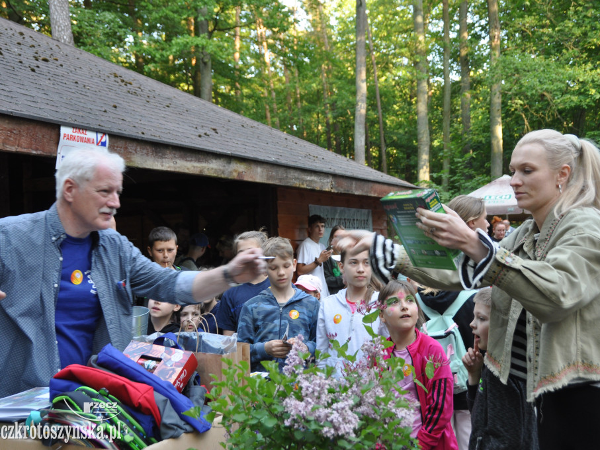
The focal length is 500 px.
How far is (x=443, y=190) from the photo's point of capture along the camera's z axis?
20.2m

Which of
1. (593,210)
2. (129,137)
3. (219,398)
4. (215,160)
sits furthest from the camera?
(215,160)

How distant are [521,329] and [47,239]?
7.17 feet

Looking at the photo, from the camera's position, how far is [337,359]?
128 inches

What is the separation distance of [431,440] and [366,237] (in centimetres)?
137

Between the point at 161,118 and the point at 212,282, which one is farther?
the point at 161,118

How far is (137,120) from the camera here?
5.73 meters

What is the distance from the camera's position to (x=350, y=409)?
4.85ft

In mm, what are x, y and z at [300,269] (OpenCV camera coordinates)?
(11, 610, 6904)

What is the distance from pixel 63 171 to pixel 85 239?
36cm

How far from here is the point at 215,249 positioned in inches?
388

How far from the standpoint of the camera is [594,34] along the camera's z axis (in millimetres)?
15817

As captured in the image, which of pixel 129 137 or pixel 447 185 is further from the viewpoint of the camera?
pixel 447 185

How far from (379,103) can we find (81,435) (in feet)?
75.5

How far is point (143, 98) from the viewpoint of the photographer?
746 centimetres

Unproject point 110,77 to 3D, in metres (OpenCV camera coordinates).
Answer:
(-2.96, -2.30, 7.87)

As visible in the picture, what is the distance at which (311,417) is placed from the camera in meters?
1.40

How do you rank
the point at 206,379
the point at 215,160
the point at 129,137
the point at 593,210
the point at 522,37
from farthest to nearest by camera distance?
the point at 522,37 → the point at 215,160 → the point at 129,137 → the point at 206,379 → the point at 593,210

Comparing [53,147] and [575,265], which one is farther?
[53,147]

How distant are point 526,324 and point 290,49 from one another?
17.7 metres

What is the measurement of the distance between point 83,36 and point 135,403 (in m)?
14.5

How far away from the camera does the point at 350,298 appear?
11.9 ft

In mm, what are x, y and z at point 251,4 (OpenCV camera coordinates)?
(-1543, -7046, 16004)
